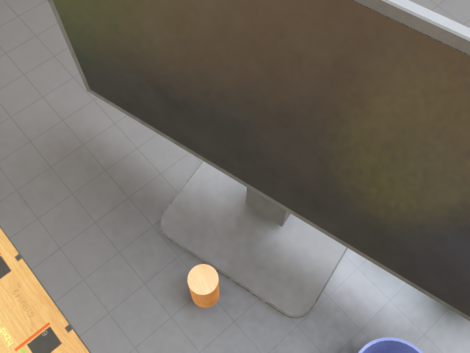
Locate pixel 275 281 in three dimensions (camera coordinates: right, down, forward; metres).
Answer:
(0.048, 0.126, 0.595)

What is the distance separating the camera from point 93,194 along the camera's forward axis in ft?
2.140

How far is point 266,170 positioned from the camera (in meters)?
0.499

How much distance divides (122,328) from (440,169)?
1.331 feet

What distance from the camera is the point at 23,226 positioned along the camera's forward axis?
632 millimetres

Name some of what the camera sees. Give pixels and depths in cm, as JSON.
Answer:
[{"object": "monitor", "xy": [298, 133], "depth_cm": 40.9}]

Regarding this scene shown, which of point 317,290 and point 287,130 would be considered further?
point 317,290

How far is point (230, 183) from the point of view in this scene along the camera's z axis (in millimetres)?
651

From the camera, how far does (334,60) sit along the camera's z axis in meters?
0.316

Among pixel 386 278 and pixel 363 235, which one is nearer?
pixel 363 235

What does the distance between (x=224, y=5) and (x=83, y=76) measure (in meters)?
0.306

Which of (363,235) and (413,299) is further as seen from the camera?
(413,299)

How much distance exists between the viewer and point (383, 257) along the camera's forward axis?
1.639ft

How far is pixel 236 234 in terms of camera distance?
62.0cm

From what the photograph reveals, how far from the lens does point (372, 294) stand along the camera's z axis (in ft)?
1.968

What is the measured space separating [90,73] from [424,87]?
1.300ft

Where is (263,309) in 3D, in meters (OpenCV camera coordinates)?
(0.034, 0.158, 0.590)

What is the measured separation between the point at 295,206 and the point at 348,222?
0.064 meters
